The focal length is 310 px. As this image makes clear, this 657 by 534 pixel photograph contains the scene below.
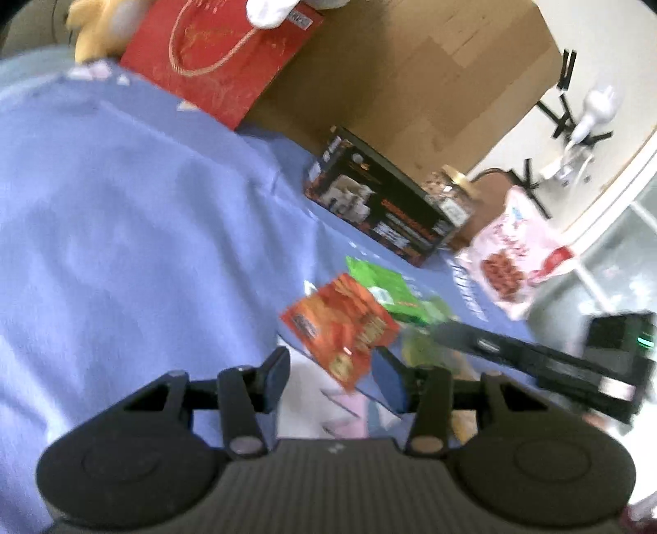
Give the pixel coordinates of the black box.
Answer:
(382, 214)

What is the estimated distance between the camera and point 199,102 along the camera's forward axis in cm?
30.6

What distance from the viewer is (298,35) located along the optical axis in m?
0.273

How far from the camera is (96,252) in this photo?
126 millimetres

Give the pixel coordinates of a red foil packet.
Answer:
(341, 325)

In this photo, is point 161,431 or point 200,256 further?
point 200,256

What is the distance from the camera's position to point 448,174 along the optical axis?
1.650 feet

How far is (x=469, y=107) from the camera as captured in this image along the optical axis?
460 mm

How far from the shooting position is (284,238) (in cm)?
25.4

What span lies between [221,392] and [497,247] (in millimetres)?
651

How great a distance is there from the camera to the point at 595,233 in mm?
619

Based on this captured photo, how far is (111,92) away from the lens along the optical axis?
205 millimetres

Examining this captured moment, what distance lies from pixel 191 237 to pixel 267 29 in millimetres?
278

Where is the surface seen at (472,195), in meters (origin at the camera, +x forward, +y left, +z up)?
(0.500, -0.245, 0.156)

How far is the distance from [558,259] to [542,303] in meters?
0.232

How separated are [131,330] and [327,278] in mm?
161

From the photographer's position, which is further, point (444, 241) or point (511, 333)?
point (511, 333)

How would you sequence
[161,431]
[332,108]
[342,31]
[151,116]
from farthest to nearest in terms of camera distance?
[332,108] → [342,31] → [151,116] → [161,431]

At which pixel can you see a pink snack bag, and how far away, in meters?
[513,263], 0.579 meters

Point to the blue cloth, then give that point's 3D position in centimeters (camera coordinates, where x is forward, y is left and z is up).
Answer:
(123,230), at (14.7, 12.5, 3.0)

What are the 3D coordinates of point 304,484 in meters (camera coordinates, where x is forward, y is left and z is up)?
(0.048, 0.006, -0.038)
